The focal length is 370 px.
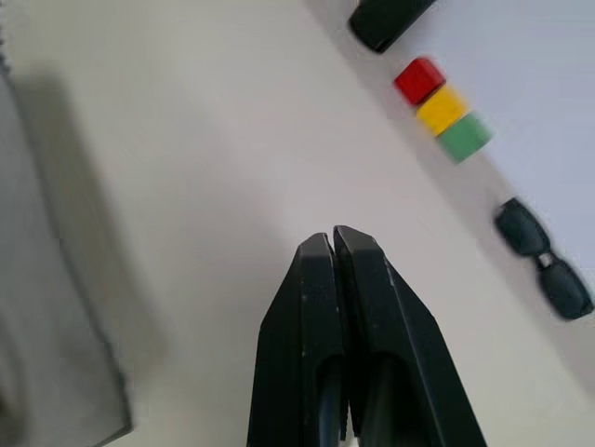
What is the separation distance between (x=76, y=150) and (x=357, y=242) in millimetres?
141

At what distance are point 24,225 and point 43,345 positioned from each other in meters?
0.04

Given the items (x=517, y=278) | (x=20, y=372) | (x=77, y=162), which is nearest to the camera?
(x=20, y=372)

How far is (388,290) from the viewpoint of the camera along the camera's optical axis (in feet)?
0.22

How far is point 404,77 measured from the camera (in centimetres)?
42.0

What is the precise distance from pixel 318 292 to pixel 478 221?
1.189 ft

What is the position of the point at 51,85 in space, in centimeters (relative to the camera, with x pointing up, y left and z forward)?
(6.5, 11.3, 17.0)

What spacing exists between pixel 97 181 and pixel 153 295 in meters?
0.06

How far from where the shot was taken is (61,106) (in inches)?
6.61

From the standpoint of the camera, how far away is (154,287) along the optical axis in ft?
0.49

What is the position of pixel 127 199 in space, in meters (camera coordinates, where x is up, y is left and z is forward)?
(0.011, 0.074, 0.164)

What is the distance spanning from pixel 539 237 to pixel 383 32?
29.3 centimetres

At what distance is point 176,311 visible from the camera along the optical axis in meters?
0.15

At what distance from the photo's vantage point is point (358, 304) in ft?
0.21

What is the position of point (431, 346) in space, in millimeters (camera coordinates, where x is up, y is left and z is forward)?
(-20, -23, 61)

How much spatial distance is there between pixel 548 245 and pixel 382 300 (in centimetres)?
41.8

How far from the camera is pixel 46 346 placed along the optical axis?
0.12 m

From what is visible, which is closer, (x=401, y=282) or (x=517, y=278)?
(x=401, y=282)

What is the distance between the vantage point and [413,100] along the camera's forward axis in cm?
42.3

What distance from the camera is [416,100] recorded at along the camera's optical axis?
42.1cm

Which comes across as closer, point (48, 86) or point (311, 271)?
point (311, 271)

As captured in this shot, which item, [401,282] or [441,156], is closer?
[401,282]

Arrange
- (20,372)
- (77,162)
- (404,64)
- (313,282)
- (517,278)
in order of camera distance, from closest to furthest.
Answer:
(313,282) → (20,372) → (77,162) → (517,278) → (404,64)
